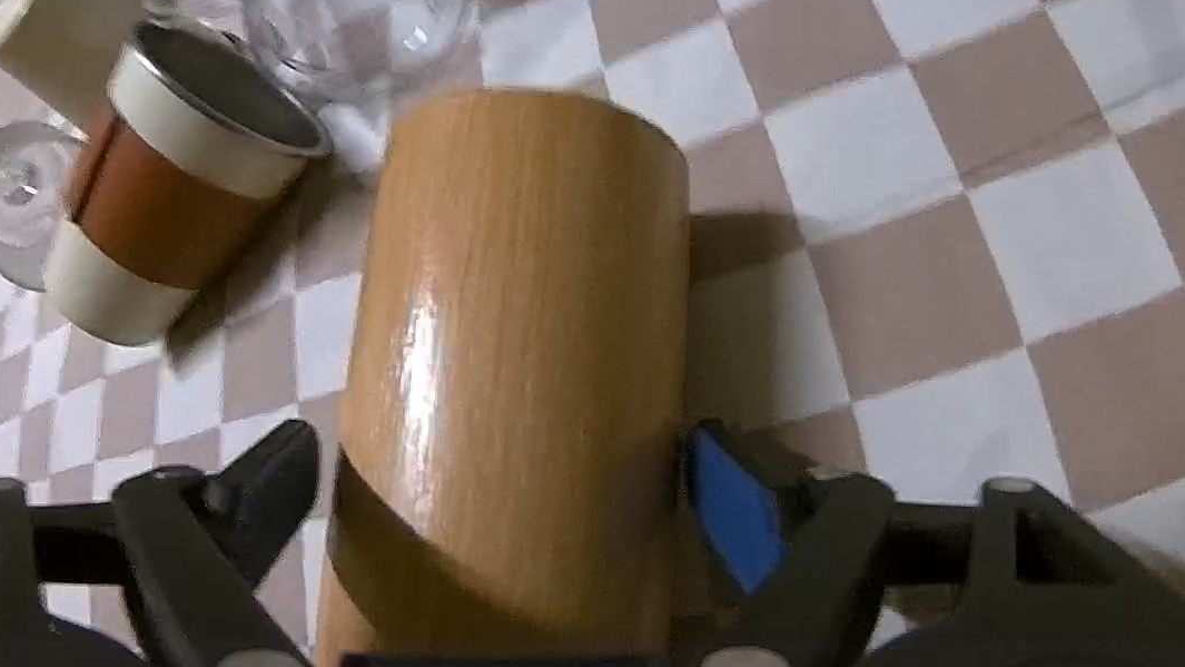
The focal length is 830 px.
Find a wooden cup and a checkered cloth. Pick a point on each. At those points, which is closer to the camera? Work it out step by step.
Wooden cup: pixel (513, 402), depth ≈ 12.0 cm
Checkered cloth: pixel (1001, 50), depth ≈ 16.9 cm
Compare the depths: 12.0 < 16.9
Answer: wooden cup
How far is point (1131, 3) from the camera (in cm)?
15.3
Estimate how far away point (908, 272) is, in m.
0.164
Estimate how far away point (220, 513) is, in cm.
9.8
